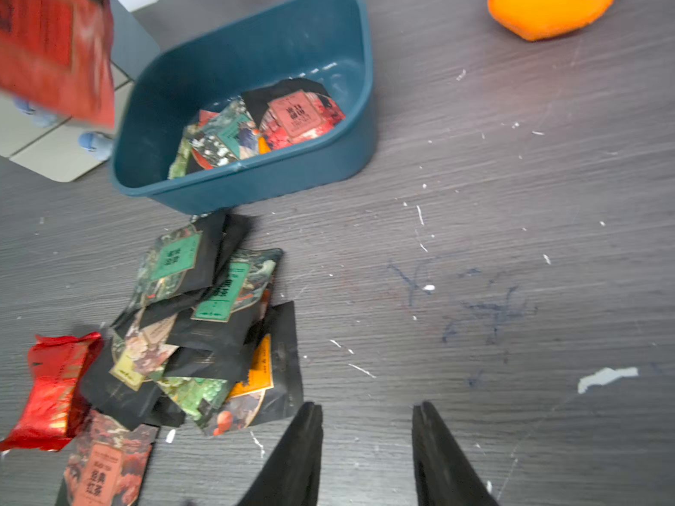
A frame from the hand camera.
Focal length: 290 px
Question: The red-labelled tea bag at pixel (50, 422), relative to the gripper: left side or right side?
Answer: left

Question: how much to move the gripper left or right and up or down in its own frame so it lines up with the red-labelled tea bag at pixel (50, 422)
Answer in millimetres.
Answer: left: 261, then down: 130

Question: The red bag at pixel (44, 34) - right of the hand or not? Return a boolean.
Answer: False

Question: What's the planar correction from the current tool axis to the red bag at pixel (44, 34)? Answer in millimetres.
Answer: left: 202, then up: 119

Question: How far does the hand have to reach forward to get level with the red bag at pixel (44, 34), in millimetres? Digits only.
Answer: 146

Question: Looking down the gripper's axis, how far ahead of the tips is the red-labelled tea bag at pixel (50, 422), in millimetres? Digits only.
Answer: 83

